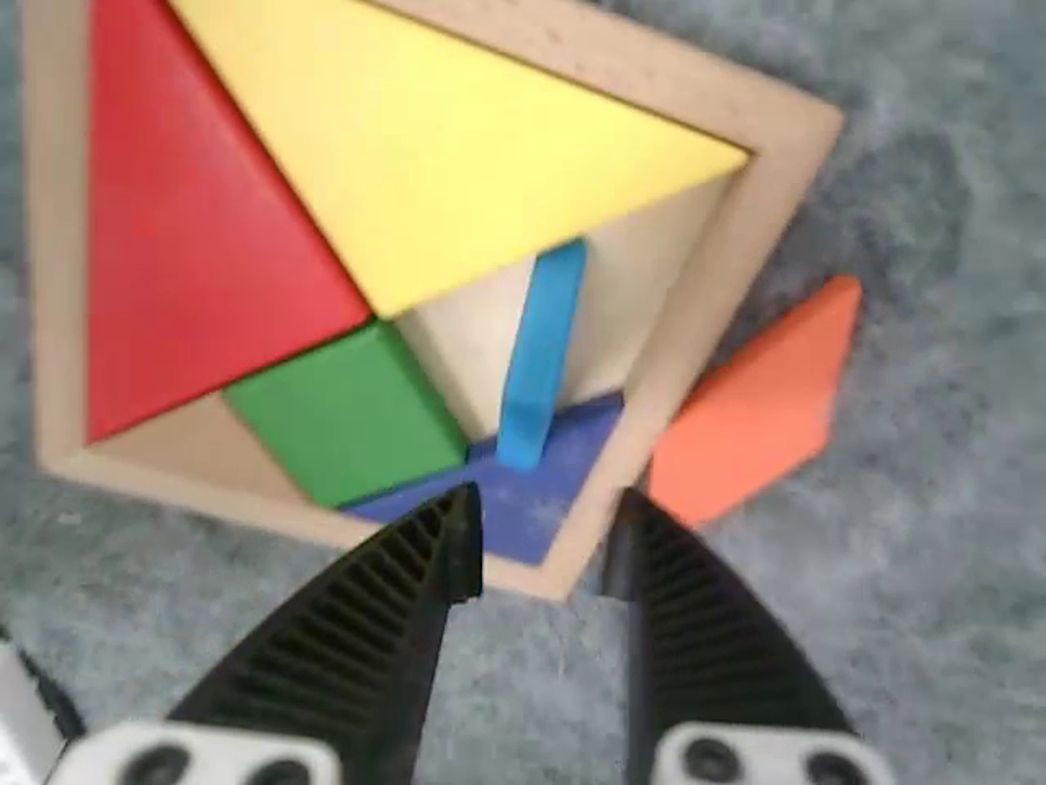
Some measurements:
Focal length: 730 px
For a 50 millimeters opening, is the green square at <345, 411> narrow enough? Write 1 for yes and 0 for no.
1

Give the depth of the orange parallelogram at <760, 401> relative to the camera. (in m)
0.147 meters

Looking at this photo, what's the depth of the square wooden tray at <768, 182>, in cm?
12.2 centimeters

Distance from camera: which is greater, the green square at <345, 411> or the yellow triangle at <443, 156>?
the green square

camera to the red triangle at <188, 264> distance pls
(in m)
0.130 meters

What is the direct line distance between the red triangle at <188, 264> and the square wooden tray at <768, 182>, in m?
0.100 meters

